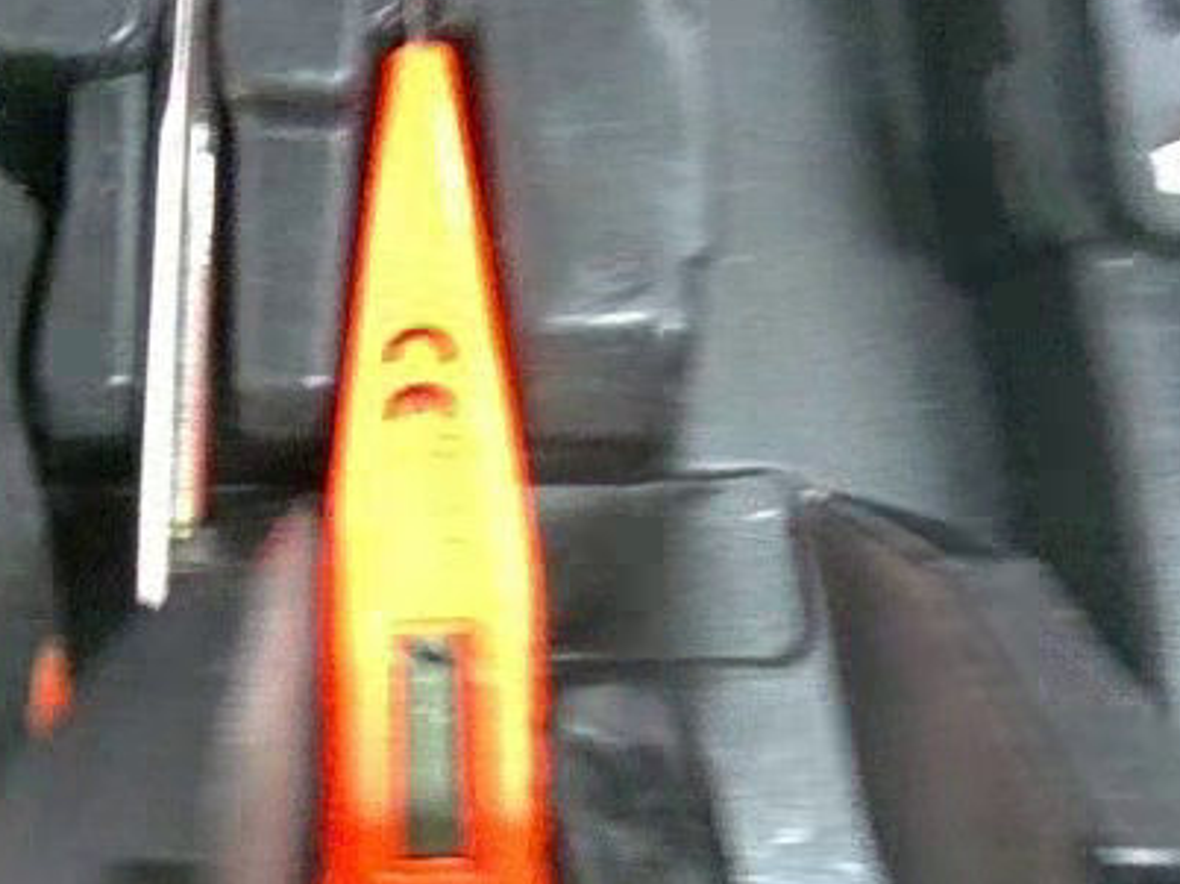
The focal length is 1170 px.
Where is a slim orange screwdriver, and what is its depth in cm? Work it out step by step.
Pixel: (438, 835)
Edges: (327, 509), (532, 509)
Apparent span = 532 - 327 = 205 px
Real span ~ 1.6 cm
Distance = focal length * real span / apparent span = 1170 * 1.6 / 205 = 9.1 cm
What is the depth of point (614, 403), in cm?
10.0
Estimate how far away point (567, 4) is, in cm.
10.2
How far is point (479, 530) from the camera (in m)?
0.090
